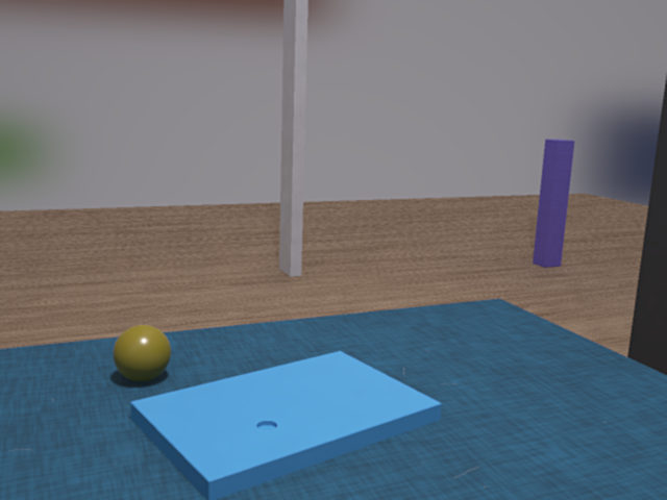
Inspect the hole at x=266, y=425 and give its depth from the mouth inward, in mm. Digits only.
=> 3
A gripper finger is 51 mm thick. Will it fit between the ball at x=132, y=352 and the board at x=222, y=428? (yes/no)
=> no
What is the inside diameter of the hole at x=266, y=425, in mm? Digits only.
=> 12
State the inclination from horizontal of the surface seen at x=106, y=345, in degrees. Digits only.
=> 0
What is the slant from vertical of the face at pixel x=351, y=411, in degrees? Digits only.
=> 90
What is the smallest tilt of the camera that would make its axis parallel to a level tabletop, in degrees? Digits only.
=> 13
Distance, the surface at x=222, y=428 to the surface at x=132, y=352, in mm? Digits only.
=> 105
